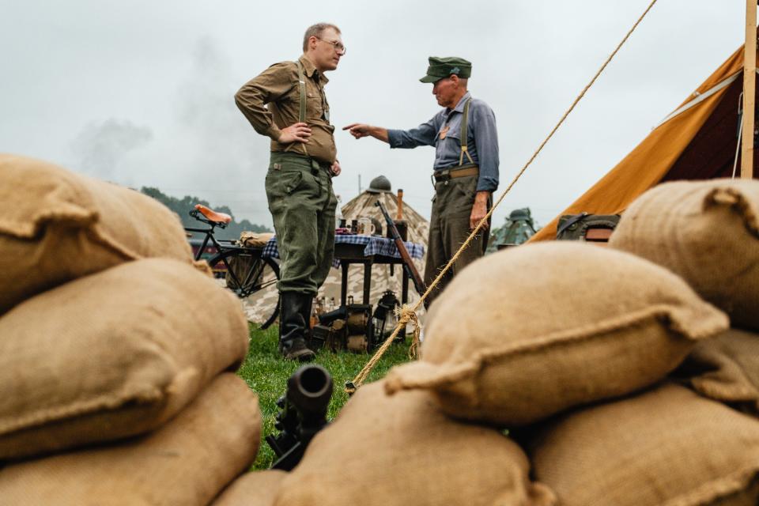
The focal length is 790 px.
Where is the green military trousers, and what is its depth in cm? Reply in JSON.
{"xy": [302, 219], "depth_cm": 397.3}
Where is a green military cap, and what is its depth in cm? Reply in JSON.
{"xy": [447, 68], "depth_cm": 441.6}
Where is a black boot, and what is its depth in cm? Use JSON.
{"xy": [295, 326], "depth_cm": 404.9}
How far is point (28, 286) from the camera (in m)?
1.79
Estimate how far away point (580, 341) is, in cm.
173.2
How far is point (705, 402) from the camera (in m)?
1.76
